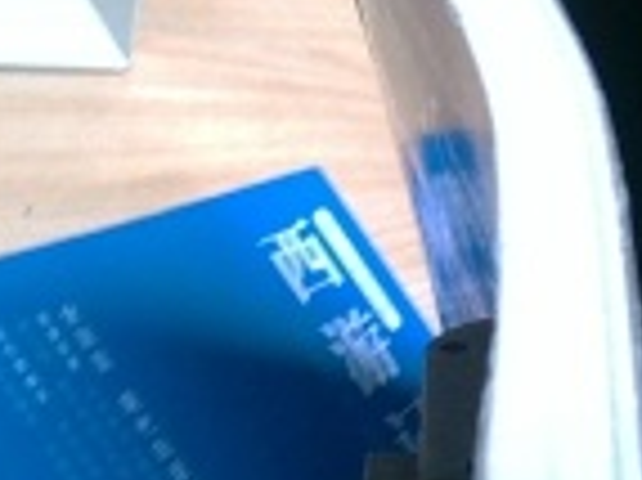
Between the surface at <365, 114> and the blue book near <105, 428>, which is nearer the lens? Answer: blue book near <105, 428>
The surface at <15, 257> vs the surface at <329, 163>, which is nearer the lens? Answer: surface at <15, 257>
What's the as-the-crow-flies distance from the blue book near <105, 428> to the surface at <118, 47>, in mm? Just the number. Answer: 190
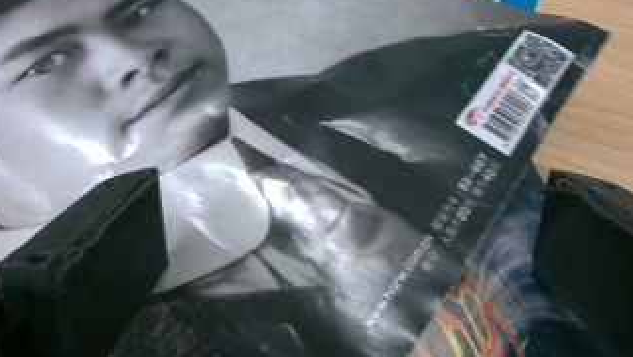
Between the surface at <488, 10> and the colourful cover near <474, 338>, which is nearer the lens? Answer: colourful cover near <474, 338>
The surface at <576, 6> vs the surface at <403, 42>, which is nearer the lens? Answer: surface at <403, 42>
What's the as-the-crow-flies distance from the colourful cover near <474, 338> to the surface at <403, 42>, in mm? Just the number. Answer: 80
